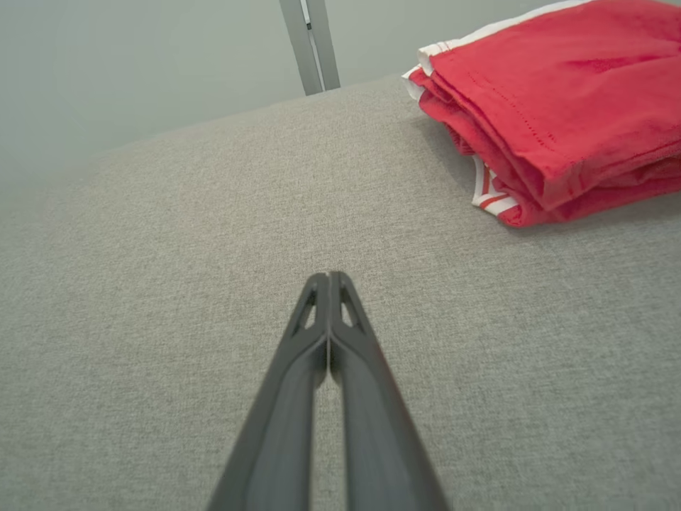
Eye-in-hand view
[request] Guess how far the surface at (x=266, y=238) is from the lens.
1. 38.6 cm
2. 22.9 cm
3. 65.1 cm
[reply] 2
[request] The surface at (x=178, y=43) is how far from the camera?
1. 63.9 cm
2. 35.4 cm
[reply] 1
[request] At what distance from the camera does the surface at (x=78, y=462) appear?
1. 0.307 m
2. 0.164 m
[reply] 2
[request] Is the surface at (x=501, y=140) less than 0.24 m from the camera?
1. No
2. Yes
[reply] 2
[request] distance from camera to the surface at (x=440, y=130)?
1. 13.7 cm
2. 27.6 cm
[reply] 2
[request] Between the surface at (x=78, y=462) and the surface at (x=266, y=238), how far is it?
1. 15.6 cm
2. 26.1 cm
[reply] 1
